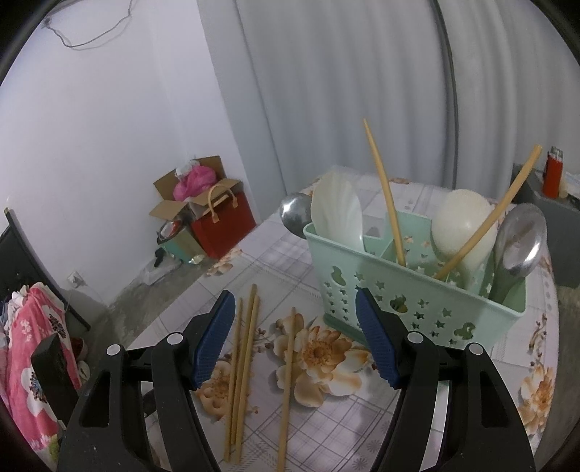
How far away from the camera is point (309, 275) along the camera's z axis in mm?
337

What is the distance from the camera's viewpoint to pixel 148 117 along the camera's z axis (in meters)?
0.993

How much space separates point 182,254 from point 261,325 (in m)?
1.015

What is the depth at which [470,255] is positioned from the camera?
0.114m

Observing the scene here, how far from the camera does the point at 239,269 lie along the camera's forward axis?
1.229ft

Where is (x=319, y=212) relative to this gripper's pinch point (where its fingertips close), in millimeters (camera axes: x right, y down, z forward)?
(16, -57, 47)

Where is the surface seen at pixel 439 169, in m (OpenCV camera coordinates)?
(0.575, -0.283, 0.752)

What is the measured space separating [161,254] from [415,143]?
4.899ft

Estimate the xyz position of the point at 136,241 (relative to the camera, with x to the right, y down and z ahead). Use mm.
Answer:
(-1019, 22, 1143)

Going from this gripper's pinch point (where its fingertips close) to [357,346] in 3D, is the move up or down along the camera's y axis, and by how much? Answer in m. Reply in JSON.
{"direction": "down", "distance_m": 0.076}

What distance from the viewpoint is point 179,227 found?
3.525 ft

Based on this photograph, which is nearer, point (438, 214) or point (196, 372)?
point (196, 372)

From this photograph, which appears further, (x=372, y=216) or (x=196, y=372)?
(x=372, y=216)

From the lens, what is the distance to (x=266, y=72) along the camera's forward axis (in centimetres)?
89.7

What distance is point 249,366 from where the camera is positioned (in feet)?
0.774

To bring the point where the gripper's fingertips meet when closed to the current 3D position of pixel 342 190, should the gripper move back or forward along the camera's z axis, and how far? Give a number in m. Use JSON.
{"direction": "forward", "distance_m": 0.061}

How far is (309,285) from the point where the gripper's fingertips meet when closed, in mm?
194

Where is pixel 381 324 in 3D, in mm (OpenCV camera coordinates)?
(34, 36, 83)

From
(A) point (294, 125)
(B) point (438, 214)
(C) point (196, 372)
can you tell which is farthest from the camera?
(A) point (294, 125)

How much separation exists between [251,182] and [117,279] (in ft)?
3.509

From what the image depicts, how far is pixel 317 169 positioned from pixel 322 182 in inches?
39.84

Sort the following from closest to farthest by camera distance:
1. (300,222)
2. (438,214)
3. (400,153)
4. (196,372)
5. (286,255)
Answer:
1. (196,372)
2. (438,214)
3. (300,222)
4. (286,255)
5. (400,153)

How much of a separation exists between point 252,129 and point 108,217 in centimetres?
99.4

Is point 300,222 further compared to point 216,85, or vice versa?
point 216,85

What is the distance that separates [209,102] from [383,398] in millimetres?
1241

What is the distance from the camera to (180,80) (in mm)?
892

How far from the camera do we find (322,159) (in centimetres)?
107.0
